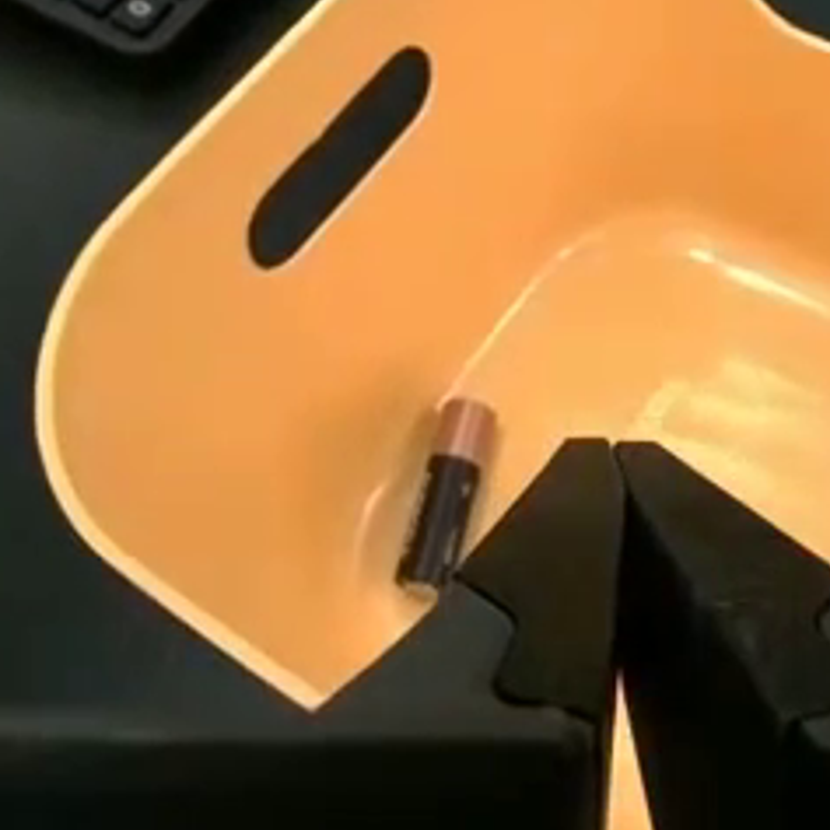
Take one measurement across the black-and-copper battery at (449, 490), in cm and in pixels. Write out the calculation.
Real size ~ 4.9 cm
Edges: (423, 588), (473, 402)
Apparent size = sqrt((473 - 423)**2 + (588 - 402)**2) = 193 px
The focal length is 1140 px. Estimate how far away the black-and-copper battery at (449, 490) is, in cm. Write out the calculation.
Depth = focal length * real size / apparent size = 1140 * 4.9 / 193 = 28.9 cm
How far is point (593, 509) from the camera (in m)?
0.09
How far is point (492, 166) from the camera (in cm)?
28.1
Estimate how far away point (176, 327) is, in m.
0.21
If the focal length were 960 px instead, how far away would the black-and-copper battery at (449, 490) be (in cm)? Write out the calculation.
Depth = focal length * real size / apparent size = 960 * 4.9 / 193 = 24.4 cm
